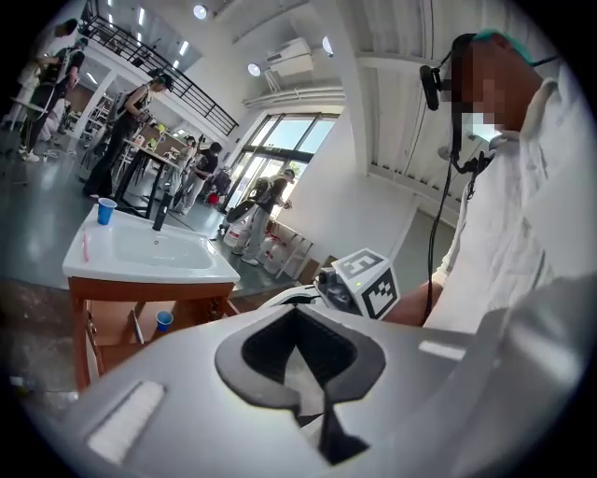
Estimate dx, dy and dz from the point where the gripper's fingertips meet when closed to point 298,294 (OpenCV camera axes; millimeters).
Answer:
(-4, 37, 95)

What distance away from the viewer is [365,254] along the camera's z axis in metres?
0.20

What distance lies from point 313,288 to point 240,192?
457.3 cm

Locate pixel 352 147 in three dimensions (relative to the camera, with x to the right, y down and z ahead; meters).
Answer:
(1.229, -1.912, 2.626)

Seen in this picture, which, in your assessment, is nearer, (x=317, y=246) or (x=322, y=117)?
(x=317, y=246)

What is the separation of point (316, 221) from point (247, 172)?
3.13 metres

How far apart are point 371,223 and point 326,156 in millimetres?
1777

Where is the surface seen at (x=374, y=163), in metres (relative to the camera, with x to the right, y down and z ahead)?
(1.508, -1.365, 2.301)

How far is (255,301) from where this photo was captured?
1.43 metres

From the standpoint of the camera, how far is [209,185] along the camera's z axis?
413.5 cm

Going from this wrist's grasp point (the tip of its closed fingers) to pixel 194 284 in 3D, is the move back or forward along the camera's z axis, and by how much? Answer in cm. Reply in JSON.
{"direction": "forward", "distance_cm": 30.6}

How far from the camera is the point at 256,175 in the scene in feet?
13.30

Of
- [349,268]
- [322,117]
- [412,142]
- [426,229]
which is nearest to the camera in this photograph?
[349,268]

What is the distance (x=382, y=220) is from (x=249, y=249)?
2.24m

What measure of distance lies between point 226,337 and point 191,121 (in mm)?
6553

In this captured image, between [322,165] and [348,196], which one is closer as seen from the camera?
[348,196]

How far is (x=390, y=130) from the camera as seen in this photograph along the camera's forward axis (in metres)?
1.45

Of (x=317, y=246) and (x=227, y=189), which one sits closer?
(x=317, y=246)

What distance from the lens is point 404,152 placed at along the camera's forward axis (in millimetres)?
1617

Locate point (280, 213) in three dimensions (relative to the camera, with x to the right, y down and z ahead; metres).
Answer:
(-0.324, -0.484, 3.026)

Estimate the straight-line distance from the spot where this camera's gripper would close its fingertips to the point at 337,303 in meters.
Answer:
0.08

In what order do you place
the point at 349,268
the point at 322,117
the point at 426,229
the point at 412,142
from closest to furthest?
the point at 349,268 < the point at 412,142 < the point at 426,229 < the point at 322,117

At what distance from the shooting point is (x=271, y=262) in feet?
7.30

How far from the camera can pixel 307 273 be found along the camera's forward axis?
8.210ft

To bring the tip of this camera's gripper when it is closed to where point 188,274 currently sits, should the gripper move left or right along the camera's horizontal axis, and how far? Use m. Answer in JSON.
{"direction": "left", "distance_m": 0.370}

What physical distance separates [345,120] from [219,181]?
4.04 m

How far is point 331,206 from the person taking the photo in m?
2.59
